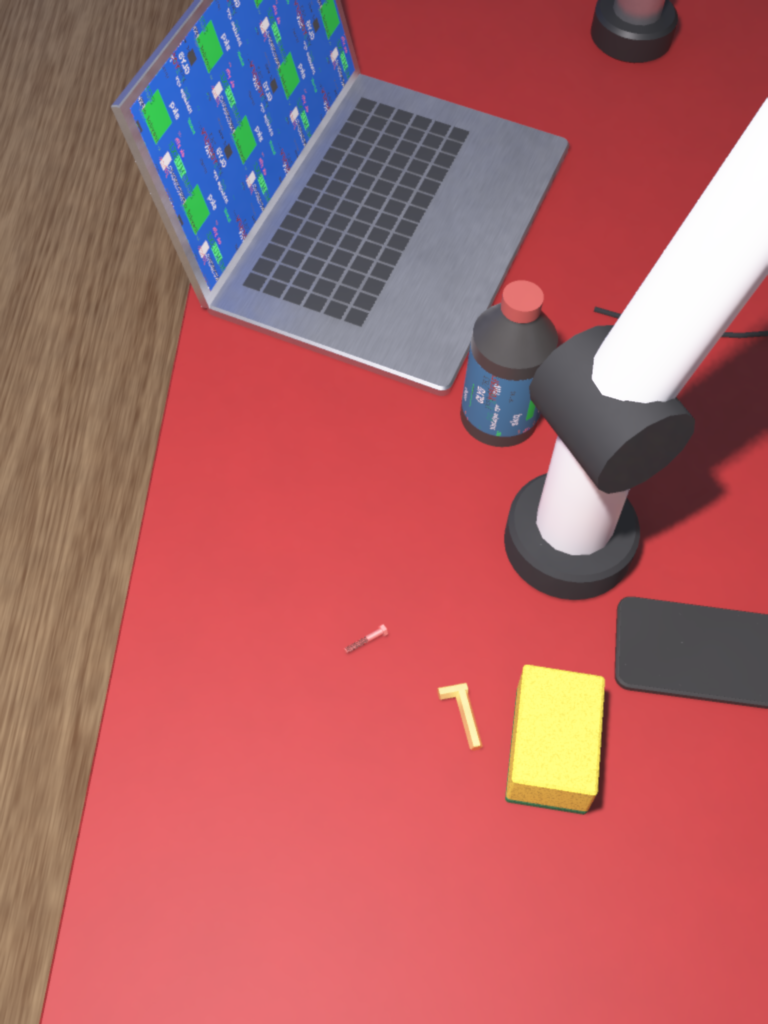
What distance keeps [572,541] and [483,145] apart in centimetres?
46.1

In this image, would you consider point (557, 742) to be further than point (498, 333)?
No

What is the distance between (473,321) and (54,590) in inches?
36.43

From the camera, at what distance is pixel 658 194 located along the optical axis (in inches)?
48.94

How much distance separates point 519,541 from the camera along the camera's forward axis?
39.04 inches

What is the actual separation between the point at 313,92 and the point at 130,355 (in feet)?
3.012

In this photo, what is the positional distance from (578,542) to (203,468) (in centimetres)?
30.2

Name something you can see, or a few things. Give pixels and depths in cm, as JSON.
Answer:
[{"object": "bottle", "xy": [506, 367], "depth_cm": 99.4}, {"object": "sponge", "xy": [555, 740], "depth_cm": 90.0}]

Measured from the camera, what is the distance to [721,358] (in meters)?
1.140

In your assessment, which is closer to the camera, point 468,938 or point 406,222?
point 468,938

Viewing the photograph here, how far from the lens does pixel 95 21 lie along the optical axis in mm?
2487

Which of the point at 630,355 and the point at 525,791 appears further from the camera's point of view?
the point at 525,791

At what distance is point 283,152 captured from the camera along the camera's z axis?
1193mm

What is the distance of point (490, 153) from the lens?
1.245m

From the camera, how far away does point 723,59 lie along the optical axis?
135.1 cm

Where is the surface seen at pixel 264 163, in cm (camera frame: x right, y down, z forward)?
(-10.5, -30.6, 116.8)

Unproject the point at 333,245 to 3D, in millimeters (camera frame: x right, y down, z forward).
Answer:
(-44, -235, 1173)

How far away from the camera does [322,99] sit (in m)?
1.239
